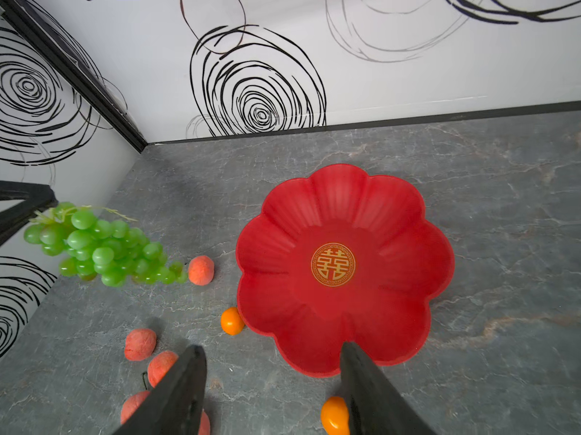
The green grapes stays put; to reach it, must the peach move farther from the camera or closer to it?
closer
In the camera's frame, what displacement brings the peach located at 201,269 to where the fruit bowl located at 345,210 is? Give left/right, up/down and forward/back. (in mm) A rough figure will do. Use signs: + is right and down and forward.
217, -84, -11
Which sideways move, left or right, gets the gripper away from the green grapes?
right
